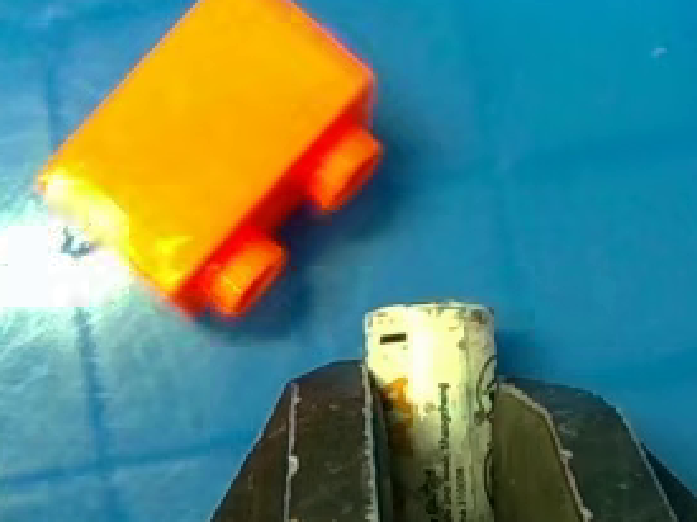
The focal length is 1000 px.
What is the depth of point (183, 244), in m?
0.097
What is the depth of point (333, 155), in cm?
10.3
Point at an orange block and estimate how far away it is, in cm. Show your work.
Pixel: (234, 127)
Endpoints: (127, 256), (331, 37)
Apparent span = sqrt((331 - 127)^2 + (256 - 37)^2) = 299 px
Real span: about 3.0 cm
Depth = focal length * real span / apparent span = 1000 * 3.0 / 299 = 10.0 cm
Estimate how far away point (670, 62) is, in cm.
11.9
